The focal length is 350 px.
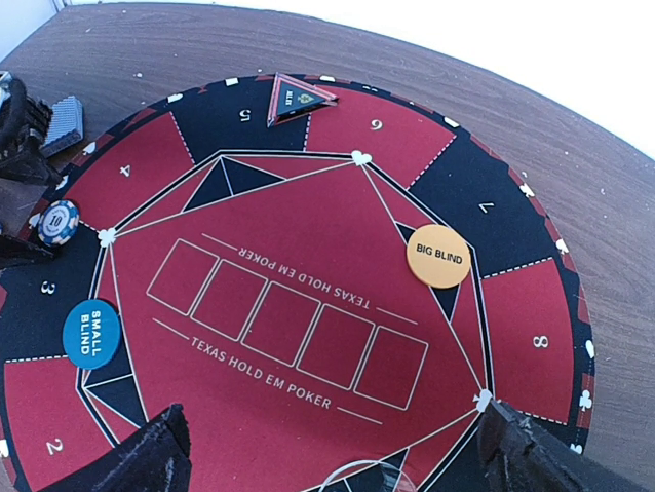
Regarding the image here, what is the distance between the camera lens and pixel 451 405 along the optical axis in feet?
0.641

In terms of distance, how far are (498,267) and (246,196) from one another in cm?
19.5

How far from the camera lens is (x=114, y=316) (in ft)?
0.658

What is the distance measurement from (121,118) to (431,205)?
29.7 cm

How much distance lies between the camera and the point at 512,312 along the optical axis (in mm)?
225

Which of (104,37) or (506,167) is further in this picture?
(104,37)

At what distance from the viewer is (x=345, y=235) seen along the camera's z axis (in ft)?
0.795

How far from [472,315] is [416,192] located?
4.07 inches

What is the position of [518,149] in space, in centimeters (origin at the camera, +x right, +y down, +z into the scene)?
(19.1, -9.6, 30.3)

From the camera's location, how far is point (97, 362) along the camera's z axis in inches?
7.29

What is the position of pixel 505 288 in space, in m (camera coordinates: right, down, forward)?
(0.131, 0.031, 0.233)

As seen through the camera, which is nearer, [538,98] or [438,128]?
[438,128]

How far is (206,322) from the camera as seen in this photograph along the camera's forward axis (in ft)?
0.684

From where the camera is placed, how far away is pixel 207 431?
0.586 ft

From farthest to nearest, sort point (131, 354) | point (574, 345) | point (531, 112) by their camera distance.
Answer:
point (531, 112) > point (574, 345) > point (131, 354)

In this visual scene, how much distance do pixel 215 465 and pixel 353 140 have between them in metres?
0.260

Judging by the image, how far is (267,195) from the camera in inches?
9.92

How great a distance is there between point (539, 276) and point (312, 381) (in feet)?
0.621

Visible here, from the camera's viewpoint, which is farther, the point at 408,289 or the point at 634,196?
the point at 634,196

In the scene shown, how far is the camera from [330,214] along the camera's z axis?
24.9cm

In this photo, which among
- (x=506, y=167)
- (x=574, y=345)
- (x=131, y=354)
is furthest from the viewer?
(x=506, y=167)

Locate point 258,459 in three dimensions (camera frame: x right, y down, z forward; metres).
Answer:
(-0.041, 0.124, 0.174)

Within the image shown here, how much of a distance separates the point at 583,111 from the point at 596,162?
109mm
